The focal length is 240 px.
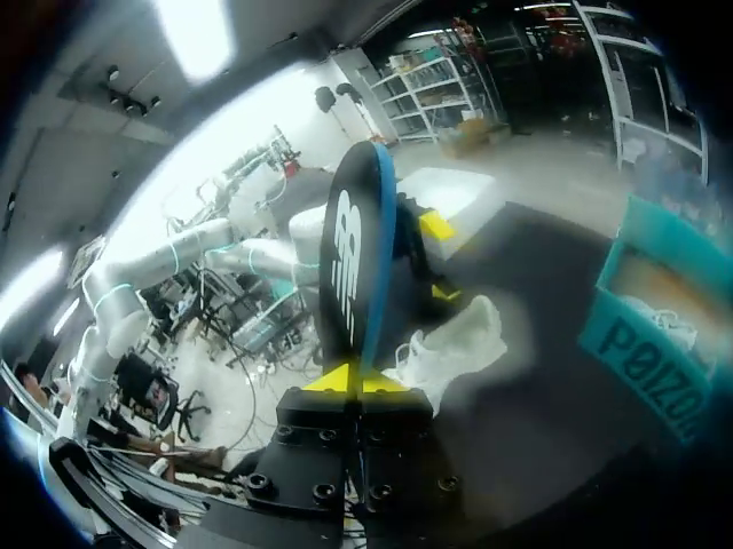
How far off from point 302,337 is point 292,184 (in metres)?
1.95

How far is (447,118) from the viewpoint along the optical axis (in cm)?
318.5

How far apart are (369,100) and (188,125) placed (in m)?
3.62

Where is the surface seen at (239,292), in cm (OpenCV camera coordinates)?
(-111.7, 14.0, 207.5)

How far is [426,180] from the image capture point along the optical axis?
0.76 meters

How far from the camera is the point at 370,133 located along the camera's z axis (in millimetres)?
4418

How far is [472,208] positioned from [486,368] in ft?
1.32

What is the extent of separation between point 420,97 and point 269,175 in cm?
299.1

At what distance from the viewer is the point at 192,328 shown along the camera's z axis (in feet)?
7.56

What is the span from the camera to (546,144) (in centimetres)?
201.3

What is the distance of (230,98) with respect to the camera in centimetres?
305.3

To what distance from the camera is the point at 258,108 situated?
3373 millimetres

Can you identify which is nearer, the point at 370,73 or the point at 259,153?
the point at 259,153

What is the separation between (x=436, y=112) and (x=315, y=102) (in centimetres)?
229.3

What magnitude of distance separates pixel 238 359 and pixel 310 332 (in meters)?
0.92

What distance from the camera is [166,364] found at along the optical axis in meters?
3.27

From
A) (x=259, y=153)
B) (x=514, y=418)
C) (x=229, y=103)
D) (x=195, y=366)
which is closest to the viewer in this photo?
(x=514, y=418)

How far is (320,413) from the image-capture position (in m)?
0.07

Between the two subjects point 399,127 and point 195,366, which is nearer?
point 195,366

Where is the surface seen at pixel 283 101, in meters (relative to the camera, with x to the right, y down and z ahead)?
(-1.425, -3.312, 3.504)

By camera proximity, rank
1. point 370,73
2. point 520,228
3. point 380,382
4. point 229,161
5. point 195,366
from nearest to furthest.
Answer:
point 380,382 → point 520,228 → point 229,161 → point 195,366 → point 370,73

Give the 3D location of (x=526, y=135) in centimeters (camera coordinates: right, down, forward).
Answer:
(238.2, -202.4, 239.0)

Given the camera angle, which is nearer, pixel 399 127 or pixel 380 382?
pixel 380 382
